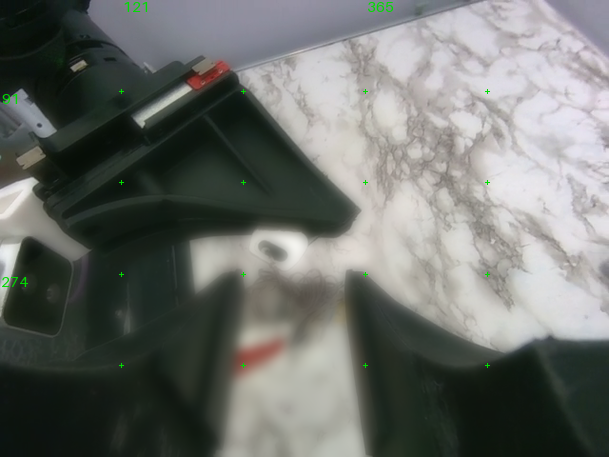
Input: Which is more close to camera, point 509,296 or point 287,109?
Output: point 509,296
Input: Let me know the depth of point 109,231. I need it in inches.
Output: 6.4
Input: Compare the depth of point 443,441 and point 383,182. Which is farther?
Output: point 383,182
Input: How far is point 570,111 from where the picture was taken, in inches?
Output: 21.9
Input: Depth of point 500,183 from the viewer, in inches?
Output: 20.5
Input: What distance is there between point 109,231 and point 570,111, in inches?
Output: 25.6
